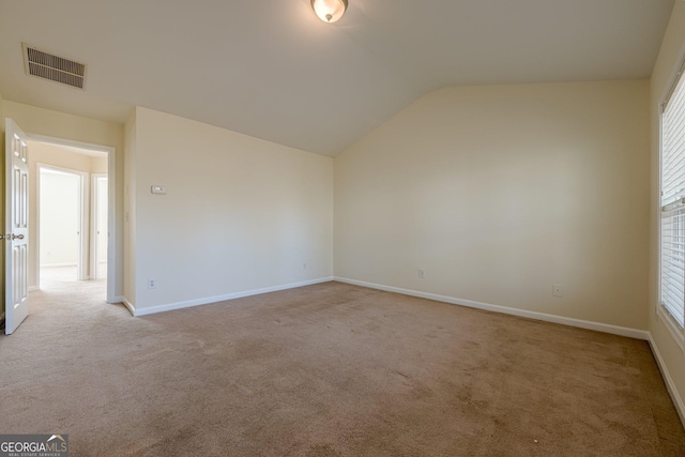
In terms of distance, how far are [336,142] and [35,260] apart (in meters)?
5.41

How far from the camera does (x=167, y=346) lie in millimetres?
2697

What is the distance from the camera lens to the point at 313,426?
164 centimetres

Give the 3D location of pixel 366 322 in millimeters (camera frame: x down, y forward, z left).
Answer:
(1069, 3395, -273)

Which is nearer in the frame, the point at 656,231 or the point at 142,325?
the point at 656,231

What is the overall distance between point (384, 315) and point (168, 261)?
2814 millimetres

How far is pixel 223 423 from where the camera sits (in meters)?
1.66

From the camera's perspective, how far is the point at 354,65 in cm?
351

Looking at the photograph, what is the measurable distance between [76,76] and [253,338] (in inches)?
122

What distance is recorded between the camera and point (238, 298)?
4465 millimetres

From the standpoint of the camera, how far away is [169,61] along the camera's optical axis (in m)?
2.93

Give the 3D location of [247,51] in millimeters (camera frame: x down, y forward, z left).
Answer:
(-1773, 3002, 951)

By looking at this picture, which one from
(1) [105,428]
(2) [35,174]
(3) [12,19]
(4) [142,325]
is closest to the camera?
(1) [105,428]

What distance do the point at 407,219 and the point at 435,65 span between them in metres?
2.17

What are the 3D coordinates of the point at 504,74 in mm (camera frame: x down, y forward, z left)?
(-1759, 3412, -1851)

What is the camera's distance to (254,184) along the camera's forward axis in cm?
470

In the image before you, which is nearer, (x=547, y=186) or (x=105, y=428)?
(x=105, y=428)

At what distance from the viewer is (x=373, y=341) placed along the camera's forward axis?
2.83m

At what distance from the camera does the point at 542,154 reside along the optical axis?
3523 mm

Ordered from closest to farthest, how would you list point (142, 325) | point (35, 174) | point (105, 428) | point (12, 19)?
point (105, 428), point (12, 19), point (142, 325), point (35, 174)

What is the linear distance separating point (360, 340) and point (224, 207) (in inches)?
109

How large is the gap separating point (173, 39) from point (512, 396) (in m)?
3.91

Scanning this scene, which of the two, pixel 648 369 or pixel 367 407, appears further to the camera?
pixel 648 369
